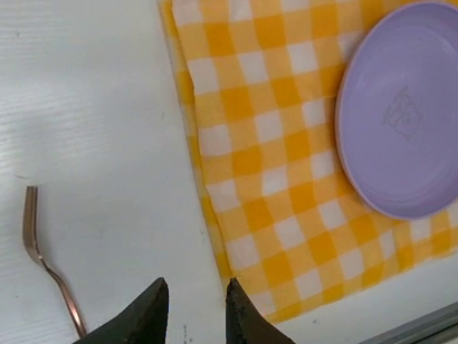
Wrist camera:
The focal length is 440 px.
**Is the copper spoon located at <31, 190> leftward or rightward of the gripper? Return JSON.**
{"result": "left"}

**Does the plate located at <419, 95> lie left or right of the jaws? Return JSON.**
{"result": "right"}

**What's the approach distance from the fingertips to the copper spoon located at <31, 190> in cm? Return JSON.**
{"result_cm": 14.7}

